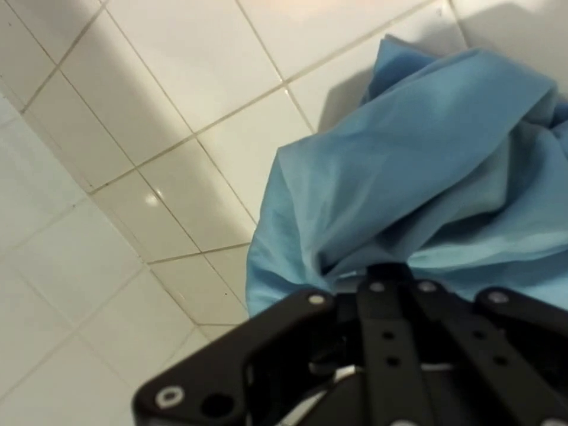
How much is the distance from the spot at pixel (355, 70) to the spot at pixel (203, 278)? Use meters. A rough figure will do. 0.34 metres
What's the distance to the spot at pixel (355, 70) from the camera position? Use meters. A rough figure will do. 0.25 metres
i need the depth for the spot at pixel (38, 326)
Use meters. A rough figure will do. 0.49 metres
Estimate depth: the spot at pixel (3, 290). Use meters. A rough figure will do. 0.47 metres
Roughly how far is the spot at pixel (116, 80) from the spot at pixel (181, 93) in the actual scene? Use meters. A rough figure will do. 0.07 metres
